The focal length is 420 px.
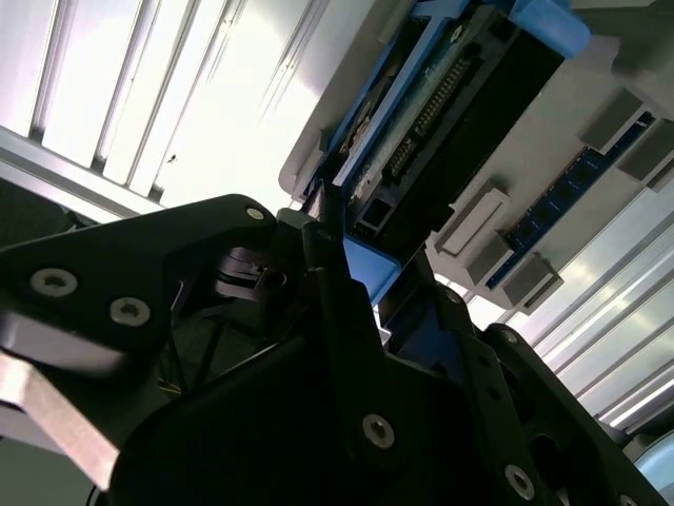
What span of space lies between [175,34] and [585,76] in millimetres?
238

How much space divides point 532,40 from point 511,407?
0.09m

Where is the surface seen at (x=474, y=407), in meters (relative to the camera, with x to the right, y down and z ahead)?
(0.027, 0.030, 0.079)

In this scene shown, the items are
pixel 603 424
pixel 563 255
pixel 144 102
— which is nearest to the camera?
pixel 144 102

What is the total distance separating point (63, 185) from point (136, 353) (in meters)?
0.28

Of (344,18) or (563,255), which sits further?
(563,255)

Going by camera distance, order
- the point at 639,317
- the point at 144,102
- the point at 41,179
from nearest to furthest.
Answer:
the point at 144,102 → the point at 41,179 → the point at 639,317

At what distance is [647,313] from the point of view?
13.22 inches

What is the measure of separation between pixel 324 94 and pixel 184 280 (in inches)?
7.40

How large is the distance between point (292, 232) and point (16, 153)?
0.852 ft

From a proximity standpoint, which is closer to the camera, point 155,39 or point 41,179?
point 155,39

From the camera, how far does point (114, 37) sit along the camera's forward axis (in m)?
0.24

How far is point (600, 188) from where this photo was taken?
0.900ft

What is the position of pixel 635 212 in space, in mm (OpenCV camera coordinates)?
(212, -27, 291)

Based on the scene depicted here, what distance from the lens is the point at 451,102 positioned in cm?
11.3

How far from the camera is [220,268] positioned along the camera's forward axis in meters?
0.10

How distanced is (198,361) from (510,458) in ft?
4.43

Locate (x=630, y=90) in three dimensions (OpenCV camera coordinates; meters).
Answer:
(0.088, -0.048, 0.123)

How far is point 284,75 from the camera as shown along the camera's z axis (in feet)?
0.82

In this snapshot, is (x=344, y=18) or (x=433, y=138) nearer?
(x=433, y=138)

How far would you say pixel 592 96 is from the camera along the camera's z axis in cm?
24.5

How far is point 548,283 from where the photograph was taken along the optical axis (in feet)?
0.94

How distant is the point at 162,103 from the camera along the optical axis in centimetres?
25.8
